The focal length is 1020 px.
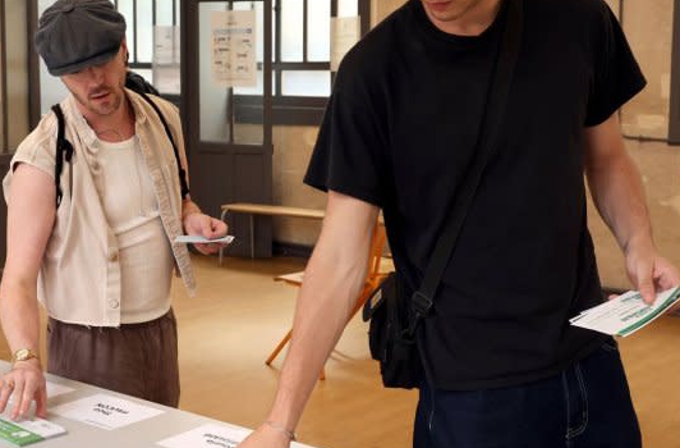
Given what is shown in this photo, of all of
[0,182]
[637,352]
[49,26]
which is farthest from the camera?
[0,182]

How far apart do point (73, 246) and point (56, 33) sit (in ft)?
1.54

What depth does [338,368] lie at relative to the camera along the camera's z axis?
5323mm

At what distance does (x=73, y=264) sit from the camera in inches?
91.3

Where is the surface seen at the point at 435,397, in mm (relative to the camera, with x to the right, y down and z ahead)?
(165, 299, 1778)

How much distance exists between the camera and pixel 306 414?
4.62m

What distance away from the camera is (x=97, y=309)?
233 cm

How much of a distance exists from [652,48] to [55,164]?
5.04 meters

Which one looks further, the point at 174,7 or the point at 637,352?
the point at 174,7

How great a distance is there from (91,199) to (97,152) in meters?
0.12

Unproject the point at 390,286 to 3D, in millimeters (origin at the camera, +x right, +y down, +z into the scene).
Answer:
(90, 110, 1824)

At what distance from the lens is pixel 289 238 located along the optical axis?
8743 mm

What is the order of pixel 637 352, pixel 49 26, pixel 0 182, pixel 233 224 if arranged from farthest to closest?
pixel 233 224 → pixel 0 182 → pixel 637 352 → pixel 49 26

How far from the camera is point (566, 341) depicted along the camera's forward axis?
172cm

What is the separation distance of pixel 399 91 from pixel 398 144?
87mm

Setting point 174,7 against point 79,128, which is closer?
point 79,128

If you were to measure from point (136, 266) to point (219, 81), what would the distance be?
6.44m

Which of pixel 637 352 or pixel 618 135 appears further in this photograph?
pixel 637 352

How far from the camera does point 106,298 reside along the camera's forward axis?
2328mm

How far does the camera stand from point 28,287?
2185 mm

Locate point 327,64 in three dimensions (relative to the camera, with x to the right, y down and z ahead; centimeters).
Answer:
(-10, -132, 844)

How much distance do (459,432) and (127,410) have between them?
0.71 metres

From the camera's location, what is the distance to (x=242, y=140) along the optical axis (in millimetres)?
8720
